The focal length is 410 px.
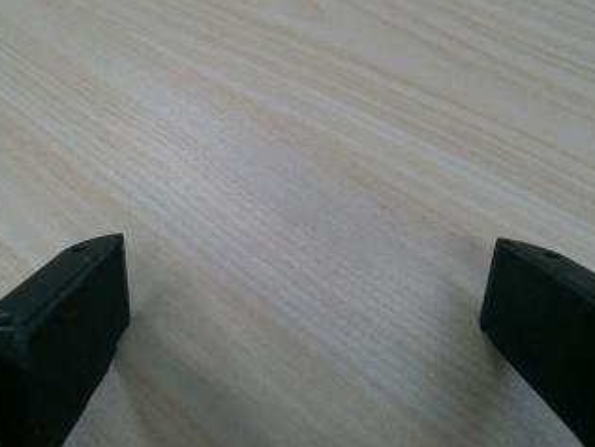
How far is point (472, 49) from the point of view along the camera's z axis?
0.502 ft

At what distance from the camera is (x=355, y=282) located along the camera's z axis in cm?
10.8

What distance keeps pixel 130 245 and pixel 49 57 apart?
8.5 cm

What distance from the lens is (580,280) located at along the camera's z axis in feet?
0.232

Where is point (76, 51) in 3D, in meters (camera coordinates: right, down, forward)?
(-0.081, -0.063, 0.141)

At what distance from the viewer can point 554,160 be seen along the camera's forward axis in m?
0.131

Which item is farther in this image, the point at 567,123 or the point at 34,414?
the point at 567,123

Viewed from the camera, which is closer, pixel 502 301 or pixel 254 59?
pixel 502 301

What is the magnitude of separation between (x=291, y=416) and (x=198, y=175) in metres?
0.070

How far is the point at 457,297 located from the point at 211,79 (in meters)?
0.103

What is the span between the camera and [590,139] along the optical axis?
0.446ft

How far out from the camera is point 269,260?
110mm

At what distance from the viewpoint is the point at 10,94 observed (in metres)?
0.130

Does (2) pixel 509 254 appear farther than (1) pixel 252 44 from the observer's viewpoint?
No

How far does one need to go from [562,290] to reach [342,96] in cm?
9.1

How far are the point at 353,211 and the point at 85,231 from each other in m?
0.076

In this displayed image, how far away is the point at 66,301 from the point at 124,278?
0.022 meters

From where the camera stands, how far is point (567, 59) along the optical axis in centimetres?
15.3

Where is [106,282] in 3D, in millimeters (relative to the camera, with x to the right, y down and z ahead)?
(-36, 11, 74)

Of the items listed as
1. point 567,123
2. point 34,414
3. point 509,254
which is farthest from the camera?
point 567,123

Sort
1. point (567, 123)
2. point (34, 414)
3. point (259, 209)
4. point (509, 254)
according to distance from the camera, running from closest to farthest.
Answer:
point (34, 414) → point (509, 254) → point (259, 209) → point (567, 123)

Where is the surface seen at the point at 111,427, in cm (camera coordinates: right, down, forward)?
(-4.2, 4.6, 8.9)

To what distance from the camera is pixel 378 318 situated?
0.105 meters
